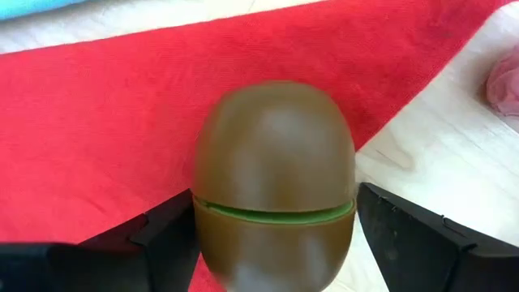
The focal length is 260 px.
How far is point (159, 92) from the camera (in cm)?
9.8
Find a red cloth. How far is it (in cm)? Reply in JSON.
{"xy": [107, 100], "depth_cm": 10.1}
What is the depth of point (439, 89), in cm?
9.6
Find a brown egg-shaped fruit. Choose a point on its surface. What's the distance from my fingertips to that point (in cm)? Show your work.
Where the fingertips would meet: at (286, 195), depth ≈ 11.0 cm
Brown egg-shaped fruit: at (274, 165), depth ≈ 6.8 cm
Forward = object depth - fingertip depth = 6.8 - 11.0 = -4.2 cm
Right of the fingertips ≈ -0.7 cm
Down from the fingertips ≈ -1.5 cm
Straight-line distance = sqrt(forward^2 + right^2 + down^2) = sqrt((-4.2)^2 + (-0.7)^2 + (-1.5)^2) = 4.5 cm
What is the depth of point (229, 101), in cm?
7.9
